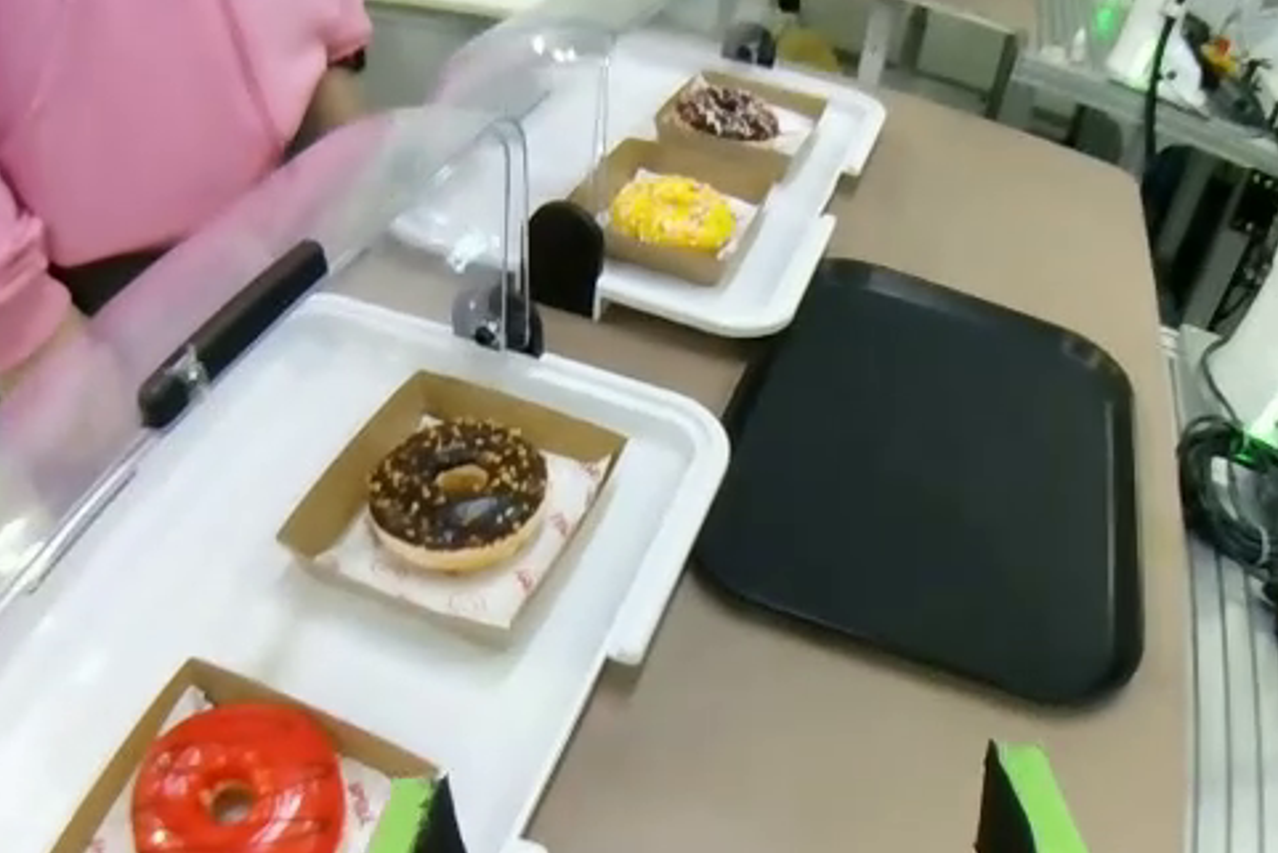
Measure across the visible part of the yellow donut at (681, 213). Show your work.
Real size ≈ 9.0 cm
Edge pixels: (615, 201), (735, 221)
Apparent size = √((735 - 615)² + (221 - 201)²) = 122 px
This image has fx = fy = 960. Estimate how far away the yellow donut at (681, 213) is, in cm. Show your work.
Distance = focal length × real size / apparent size = 960 × 9.0 / 122 = 70.8 cm
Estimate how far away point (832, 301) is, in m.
0.69
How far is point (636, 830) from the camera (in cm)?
40.1
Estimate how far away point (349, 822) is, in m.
0.37
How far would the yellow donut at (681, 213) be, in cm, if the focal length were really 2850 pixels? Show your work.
Distance = focal length × real size / apparent size = 2850 × 9.0 / 122 = 210.2 cm
